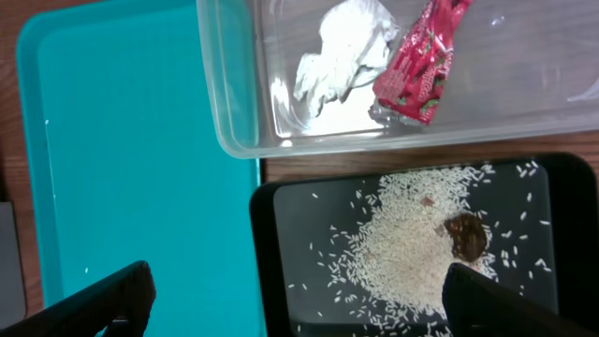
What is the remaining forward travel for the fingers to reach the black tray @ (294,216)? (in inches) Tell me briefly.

Still 7.5in.

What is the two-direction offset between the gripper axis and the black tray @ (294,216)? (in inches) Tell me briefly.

Move 0.2in left and 4.1in down.

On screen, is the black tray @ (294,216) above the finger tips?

Yes.

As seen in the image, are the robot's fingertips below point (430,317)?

No.

